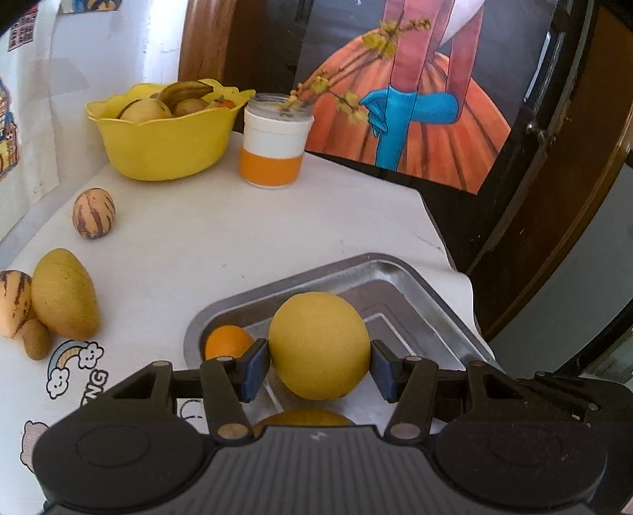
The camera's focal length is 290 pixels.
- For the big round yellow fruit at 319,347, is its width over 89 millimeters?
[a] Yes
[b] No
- b
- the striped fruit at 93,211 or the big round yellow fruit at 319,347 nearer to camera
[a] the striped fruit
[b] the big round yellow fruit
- b
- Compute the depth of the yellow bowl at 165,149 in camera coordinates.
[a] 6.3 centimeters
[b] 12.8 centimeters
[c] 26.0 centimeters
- c
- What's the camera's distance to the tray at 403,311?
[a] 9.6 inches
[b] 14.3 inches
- a
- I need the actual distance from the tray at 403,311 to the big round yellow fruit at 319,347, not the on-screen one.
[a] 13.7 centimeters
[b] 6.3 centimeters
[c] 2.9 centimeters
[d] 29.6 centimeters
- a
